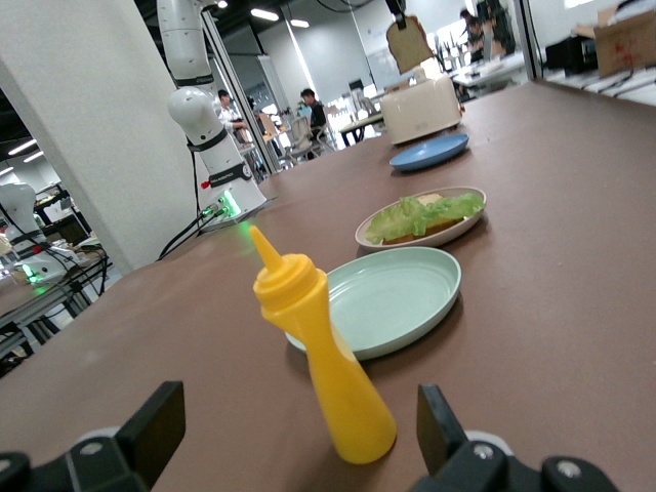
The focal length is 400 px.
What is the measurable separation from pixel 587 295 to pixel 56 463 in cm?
37.0

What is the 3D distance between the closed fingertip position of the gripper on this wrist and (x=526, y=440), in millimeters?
160

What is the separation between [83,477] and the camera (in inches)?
3.71

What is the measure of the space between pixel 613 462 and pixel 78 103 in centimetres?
137.7

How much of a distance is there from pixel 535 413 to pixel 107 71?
150.6 centimetres

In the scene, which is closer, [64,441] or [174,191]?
[64,441]

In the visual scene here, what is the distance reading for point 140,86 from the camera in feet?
4.708

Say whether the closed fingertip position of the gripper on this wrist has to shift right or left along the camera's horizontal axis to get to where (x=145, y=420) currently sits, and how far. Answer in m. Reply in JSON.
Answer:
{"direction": "left", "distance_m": 0.046}

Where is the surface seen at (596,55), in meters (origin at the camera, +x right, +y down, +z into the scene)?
(0.810, -0.586, 1.199)

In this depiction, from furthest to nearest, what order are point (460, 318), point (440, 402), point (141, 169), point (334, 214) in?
point (141, 169), point (334, 214), point (460, 318), point (440, 402)

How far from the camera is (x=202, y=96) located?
1.099 meters

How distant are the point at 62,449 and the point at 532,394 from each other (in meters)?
0.468

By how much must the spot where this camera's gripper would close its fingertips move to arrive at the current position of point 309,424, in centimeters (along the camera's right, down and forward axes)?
(-0.7, 8.4, 15.7)

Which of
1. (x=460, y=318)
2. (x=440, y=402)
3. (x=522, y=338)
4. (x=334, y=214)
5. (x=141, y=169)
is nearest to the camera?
(x=440, y=402)

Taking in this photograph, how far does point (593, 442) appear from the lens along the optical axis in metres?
0.223

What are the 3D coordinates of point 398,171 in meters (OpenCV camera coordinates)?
(0.168, -0.189, 0.987)

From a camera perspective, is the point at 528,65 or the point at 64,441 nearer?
the point at 64,441

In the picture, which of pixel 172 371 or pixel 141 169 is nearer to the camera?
pixel 172 371

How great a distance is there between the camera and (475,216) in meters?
0.508

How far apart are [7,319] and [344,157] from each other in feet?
4.248

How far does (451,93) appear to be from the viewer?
3.997 ft

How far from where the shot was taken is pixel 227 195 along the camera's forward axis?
1.187 m

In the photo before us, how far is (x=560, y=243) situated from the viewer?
0.421 meters

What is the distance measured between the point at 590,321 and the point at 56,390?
0.673 m

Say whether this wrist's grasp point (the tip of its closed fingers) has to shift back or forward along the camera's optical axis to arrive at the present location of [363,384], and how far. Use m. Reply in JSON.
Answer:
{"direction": "forward", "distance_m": 0.088}

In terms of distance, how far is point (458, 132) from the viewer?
1155mm

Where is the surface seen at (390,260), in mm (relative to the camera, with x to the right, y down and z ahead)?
(75, 17, 503)
